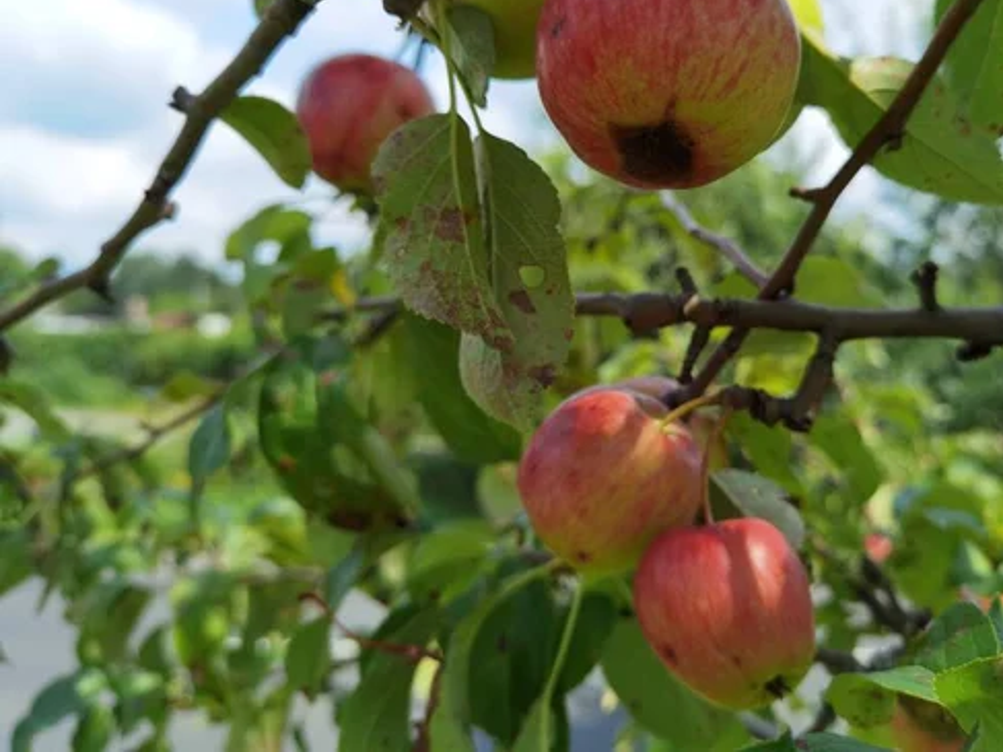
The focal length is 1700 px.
Can you tell me which is farther away, the ripe apple at (668, 54) or the cluster of apples at (662, 538)?
[A] the cluster of apples
[B] the ripe apple
A
So how long's the cluster of apples at (662, 538)?
[A] 3.9 inches
[B] 1.3 inches
[C] 2.7 inches
[D] 1.9 inches
A
